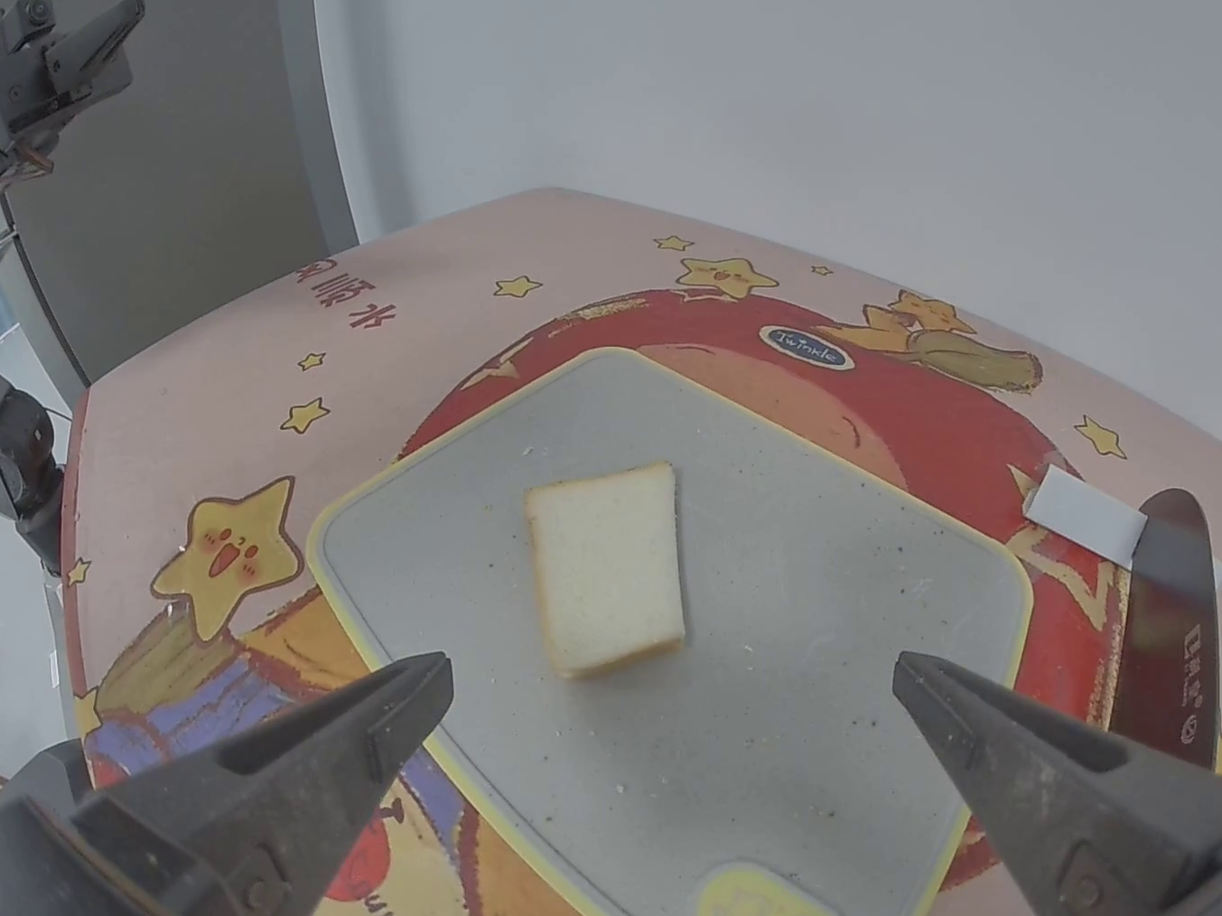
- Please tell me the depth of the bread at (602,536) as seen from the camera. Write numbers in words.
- Seven inches.
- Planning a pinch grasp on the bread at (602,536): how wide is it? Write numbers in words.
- Two inches.
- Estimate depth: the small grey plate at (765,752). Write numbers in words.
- Five inches.
